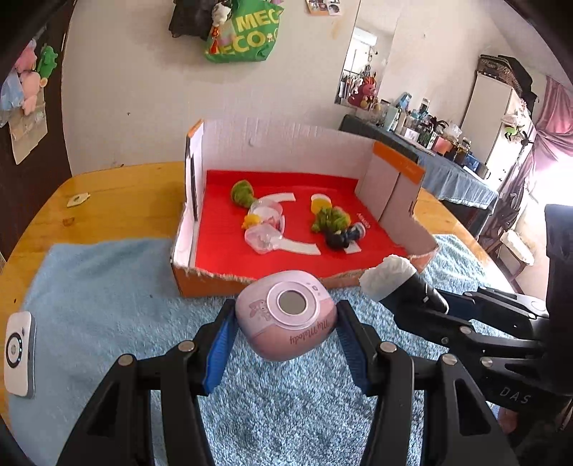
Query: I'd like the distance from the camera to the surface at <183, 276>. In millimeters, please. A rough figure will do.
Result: 155 millimeters
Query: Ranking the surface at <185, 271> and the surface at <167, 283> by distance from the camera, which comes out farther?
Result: the surface at <167, 283>
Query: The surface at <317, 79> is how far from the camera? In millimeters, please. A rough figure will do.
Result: 992 millimeters
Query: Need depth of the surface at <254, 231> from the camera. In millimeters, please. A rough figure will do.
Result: 235 millimeters
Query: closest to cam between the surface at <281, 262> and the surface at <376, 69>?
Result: the surface at <281, 262>
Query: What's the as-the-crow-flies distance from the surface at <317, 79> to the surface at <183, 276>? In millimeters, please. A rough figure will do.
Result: 1332 millimeters
